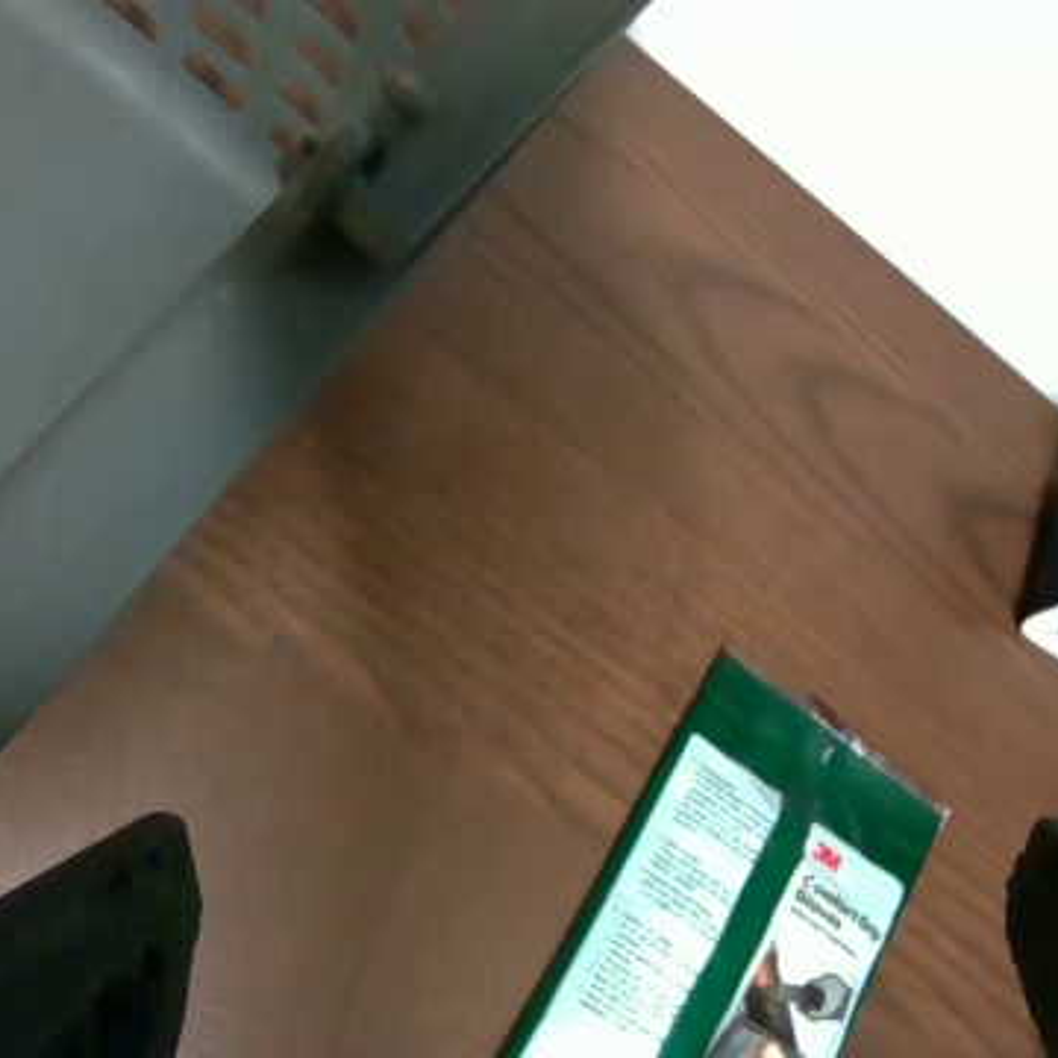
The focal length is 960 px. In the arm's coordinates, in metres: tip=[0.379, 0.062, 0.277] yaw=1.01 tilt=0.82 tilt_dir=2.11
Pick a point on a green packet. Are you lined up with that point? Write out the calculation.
Green packet: pixel (742, 906)
Spot straight below the gripper: (257, 802)
Gap right in the picture ≈ 0.198 m
Gap up in the picture ≈ -0.042 m
Picture right, in the arm's axes = (cos(yaw), sin(yaw)) = (cos(1.01), sin(1.01)) = (0.532, 0.847)
Picture up, in the arm's axes = (-sin(yaw), cos(yaw)) = (-0.847, 0.532)
Move = gap right · picture right + gap up · picture up = 0.198 · (0.532, 0.847) + (-0.042) · (-0.847, 0.532) = (0.141, 0.145) m
Goal = tip + move = (0.379, 0.062) + (0.141, 0.145) = (0.520, 0.207) m
Distance to move = √(0.141² + 0.145²) = 0.202 m
Lined up (within 0.02 m)? 0.202 ≥ 0.02, so no
